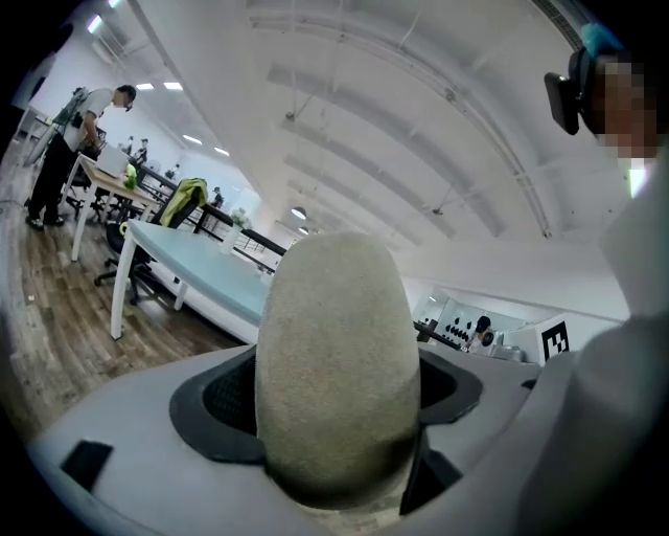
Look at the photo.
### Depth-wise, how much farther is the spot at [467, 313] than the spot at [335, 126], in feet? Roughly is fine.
5 feet

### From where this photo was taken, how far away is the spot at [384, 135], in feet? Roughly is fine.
7 feet

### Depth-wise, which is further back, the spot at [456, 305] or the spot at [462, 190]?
the spot at [456, 305]

